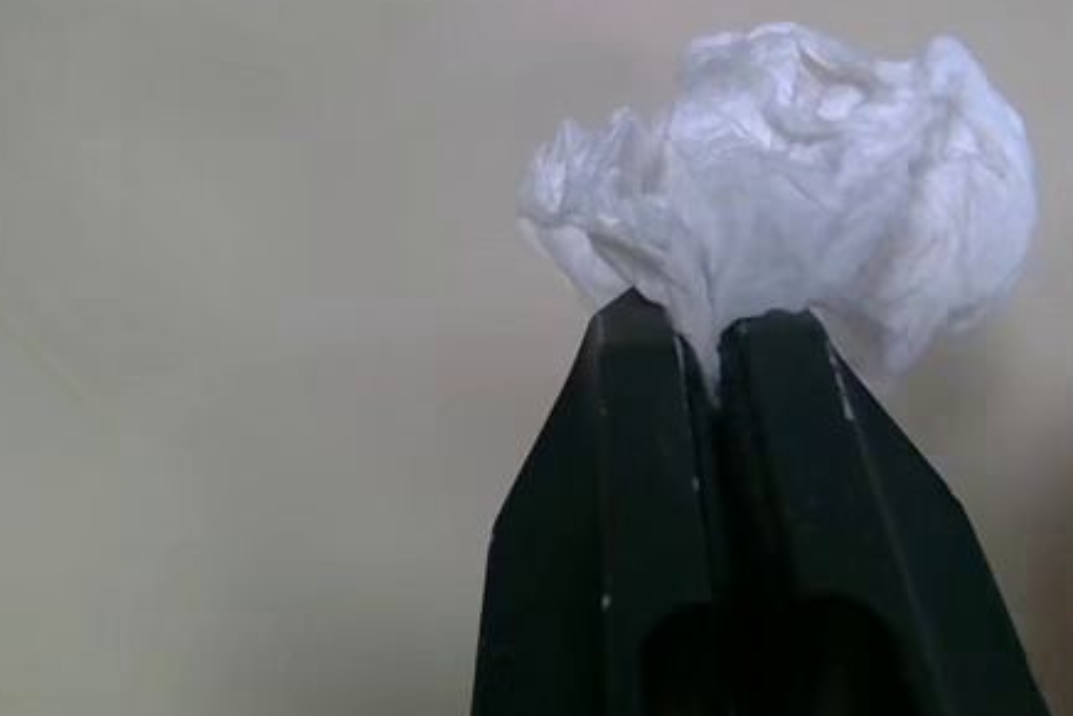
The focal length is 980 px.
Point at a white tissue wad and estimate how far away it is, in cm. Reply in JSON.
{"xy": [815, 173], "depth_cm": 9.6}
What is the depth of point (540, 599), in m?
0.060
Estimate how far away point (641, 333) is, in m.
0.077
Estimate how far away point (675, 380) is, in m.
0.073
